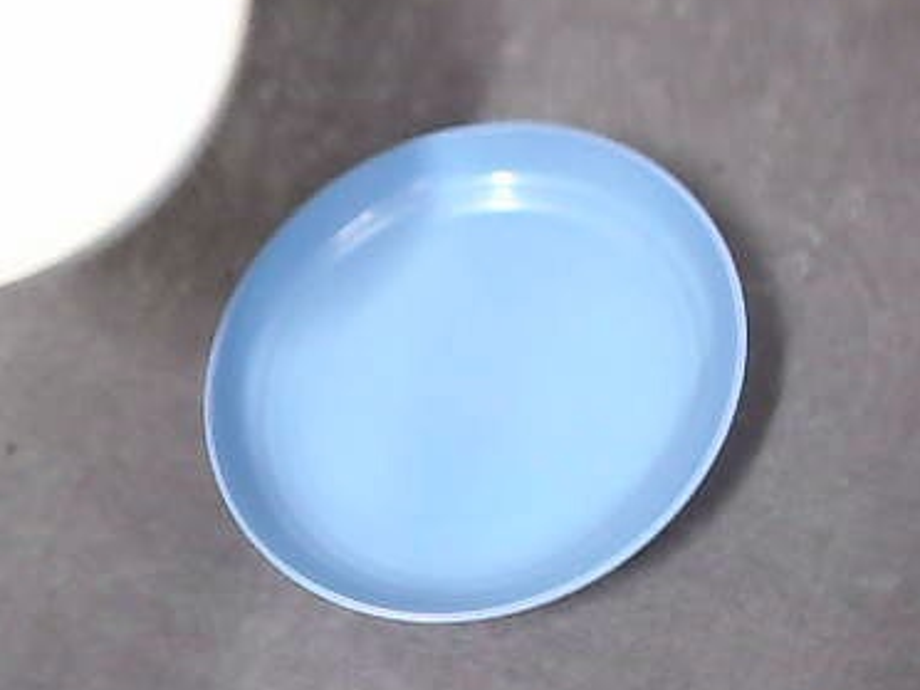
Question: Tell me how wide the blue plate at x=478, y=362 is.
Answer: 196 millimeters

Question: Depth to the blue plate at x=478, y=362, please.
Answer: 419 millimeters

